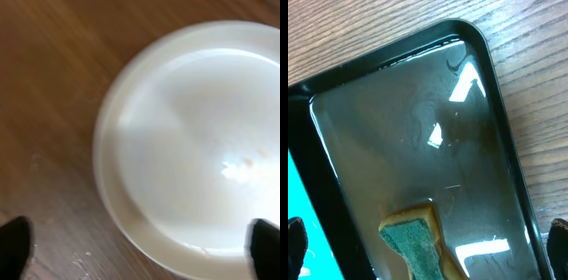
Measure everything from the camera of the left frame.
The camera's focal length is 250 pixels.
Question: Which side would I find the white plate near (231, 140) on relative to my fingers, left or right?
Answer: Confirmed: right.

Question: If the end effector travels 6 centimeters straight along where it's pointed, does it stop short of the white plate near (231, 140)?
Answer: yes

